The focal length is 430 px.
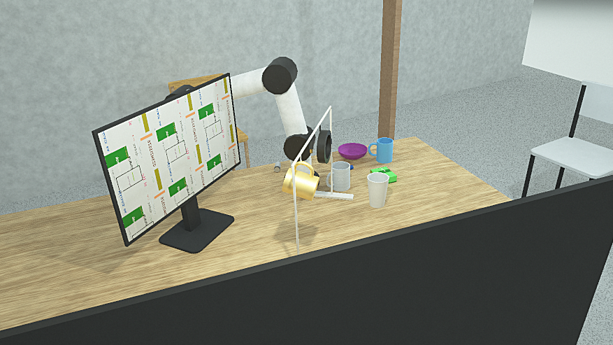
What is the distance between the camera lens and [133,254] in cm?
135.1

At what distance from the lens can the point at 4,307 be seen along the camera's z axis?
1.167 m

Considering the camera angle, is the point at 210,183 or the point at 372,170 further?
the point at 372,170

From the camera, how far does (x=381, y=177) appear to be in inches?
60.37

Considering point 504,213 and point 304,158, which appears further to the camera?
point 304,158

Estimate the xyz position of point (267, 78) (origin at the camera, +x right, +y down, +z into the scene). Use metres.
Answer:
(-0.134, -0.322, 1.466)

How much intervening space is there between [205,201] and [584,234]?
47.87 inches

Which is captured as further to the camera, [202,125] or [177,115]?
[202,125]

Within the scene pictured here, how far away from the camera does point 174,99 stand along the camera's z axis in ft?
4.060

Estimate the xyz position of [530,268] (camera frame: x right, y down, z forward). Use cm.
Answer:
(58.8, 25.2, 113.6)

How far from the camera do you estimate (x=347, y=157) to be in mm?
1843

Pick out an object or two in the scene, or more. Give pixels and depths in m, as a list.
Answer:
- mug (340,176): 1.612 m
- cup (377,189): 1.484 m

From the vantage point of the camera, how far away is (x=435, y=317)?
3.575 ft

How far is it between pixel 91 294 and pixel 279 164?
87.3 cm

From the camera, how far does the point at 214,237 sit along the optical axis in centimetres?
140.1

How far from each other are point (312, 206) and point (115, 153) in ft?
2.332

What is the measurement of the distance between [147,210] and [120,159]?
0.610 feet

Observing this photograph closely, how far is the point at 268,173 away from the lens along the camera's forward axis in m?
1.794
